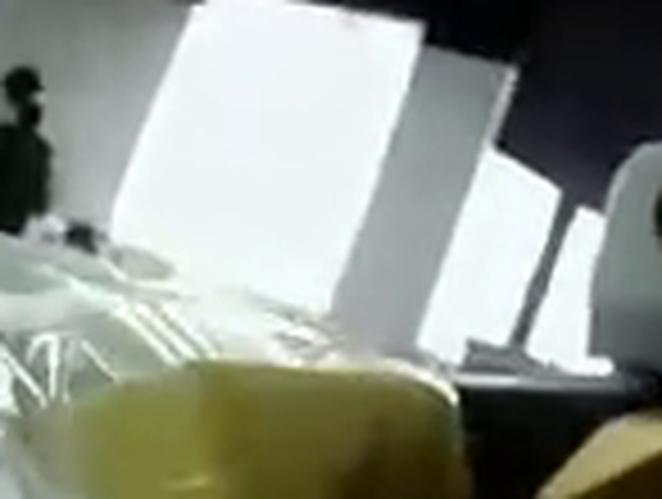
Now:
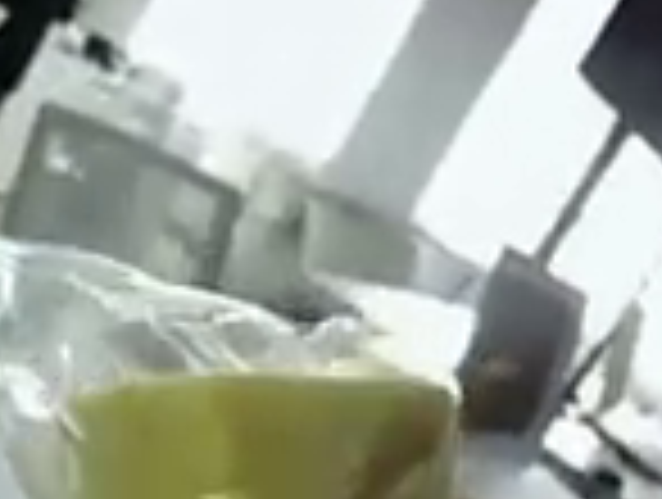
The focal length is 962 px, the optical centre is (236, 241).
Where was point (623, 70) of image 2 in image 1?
[538, 134]
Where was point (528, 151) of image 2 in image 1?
[499, 249]
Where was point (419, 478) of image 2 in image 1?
moved
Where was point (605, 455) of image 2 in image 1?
out of view
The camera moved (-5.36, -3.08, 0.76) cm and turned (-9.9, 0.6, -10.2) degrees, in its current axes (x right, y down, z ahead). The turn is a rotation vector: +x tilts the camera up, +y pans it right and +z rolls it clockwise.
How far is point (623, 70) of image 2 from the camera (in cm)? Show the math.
Same point in image 1: (538, 134)
Lens distortion: too large to triangulate
Estimated depth ~ 80.1 cm
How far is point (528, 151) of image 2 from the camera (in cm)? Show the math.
Same point in image 1: (499, 249)
Lens distortion: too large to triangulate
Estimated depth ~ 448.0 cm
